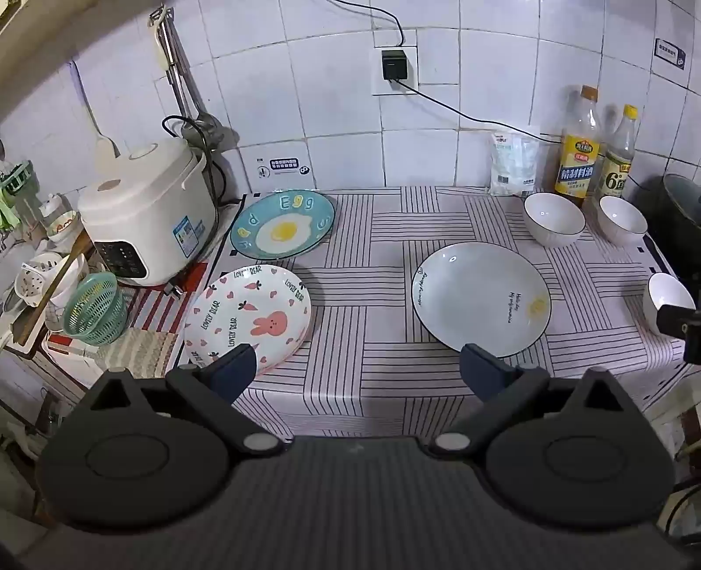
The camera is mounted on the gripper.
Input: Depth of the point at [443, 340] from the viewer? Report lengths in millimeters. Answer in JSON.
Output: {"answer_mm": 410}
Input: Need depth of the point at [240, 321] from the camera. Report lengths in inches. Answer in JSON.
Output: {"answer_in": 18.7}
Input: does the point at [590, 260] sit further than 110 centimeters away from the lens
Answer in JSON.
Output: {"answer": false}
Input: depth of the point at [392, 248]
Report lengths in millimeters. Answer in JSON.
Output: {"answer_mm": 543}
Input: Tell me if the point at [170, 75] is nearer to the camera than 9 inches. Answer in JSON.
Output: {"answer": false}
